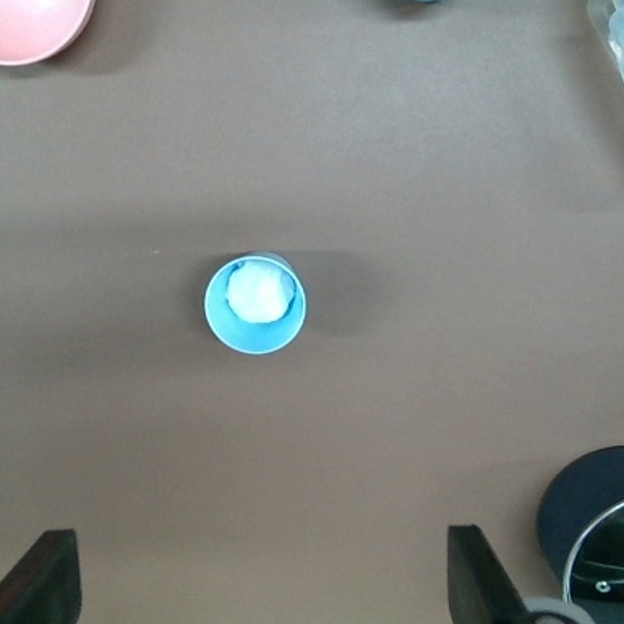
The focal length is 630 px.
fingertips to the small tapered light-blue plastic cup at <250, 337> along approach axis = 39.1cm
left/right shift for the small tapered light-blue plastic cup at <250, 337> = 3.5cm to the left
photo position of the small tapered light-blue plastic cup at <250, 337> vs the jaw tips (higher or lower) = higher
